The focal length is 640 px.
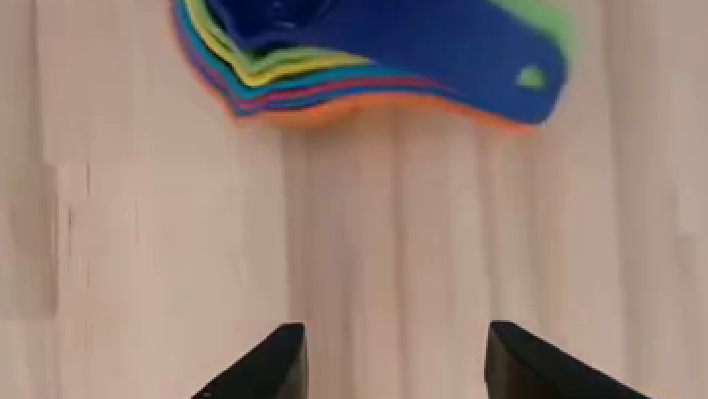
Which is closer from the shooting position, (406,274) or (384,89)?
(384,89)

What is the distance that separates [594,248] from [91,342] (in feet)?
0.753

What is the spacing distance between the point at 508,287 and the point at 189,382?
0.488 ft

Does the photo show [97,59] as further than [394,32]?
Yes

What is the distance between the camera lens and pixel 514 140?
0.916 ft

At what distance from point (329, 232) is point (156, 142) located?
8.9cm

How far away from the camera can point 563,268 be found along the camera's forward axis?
27.5cm

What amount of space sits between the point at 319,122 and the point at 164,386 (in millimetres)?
139

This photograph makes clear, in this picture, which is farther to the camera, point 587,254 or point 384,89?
point 587,254

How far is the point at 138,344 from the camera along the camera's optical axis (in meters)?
0.288

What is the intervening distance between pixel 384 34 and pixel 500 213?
0.100 meters

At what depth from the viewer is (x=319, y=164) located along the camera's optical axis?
285mm

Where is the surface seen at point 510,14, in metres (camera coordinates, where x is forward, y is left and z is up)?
(0.224, -0.053, 0.063)

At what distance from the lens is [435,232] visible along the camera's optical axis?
0.280 m

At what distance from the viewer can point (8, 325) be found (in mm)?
293

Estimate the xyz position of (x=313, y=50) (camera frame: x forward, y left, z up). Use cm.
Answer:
(22.0, 1.4, 5.0)

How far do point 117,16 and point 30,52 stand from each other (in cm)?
4.5

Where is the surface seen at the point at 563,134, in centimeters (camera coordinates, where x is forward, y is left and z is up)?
(27.8, -9.0, 2.7)

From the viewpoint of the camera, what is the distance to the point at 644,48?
0.908 ft

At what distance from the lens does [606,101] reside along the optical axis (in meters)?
0.277

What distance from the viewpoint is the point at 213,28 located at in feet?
0.723
